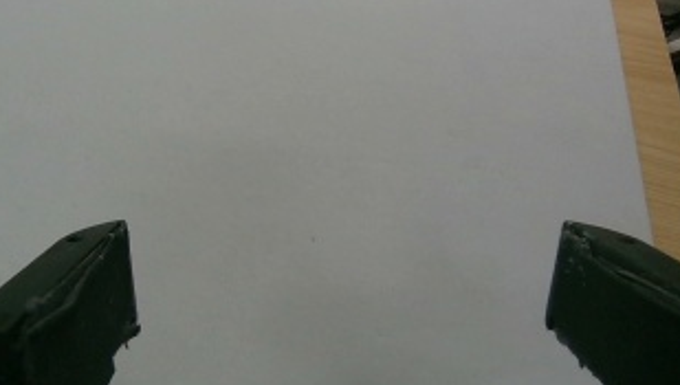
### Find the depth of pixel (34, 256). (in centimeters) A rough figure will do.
15 cm

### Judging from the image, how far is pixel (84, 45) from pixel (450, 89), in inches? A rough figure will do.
6 in

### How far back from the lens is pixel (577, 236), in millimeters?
91 mm

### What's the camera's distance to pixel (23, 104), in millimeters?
186 mm

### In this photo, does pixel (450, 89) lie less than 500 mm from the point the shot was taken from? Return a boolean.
True

